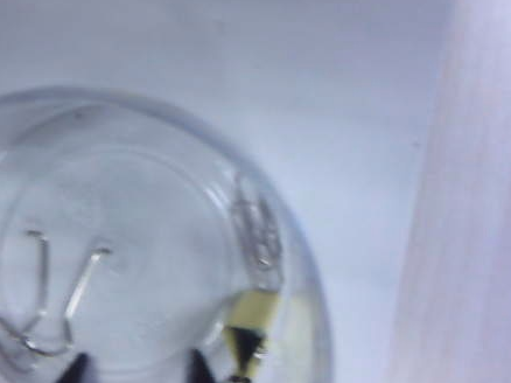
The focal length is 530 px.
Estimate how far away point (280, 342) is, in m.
0.161
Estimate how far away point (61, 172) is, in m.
0.157
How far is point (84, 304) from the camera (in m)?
0.160
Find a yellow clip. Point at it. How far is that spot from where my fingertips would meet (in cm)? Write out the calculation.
Where the fingertips would meet: pixel (142, 366), depth ≈ 9.5 cm
Yellow clip: pixel (252, 313), depth ≈ 14.5 cm
Forward = object depth − fingertip depth = 14.5 − 9.5 = 5.0 cm
Right of the fingertips ≈ 2.5 cm
Down from the fingertips ≈ 0.6 cm
Straight-line distance = √(forward² + right² + down²) = √(5.0² + 2.5² + 0.6²) = 5.6 cm
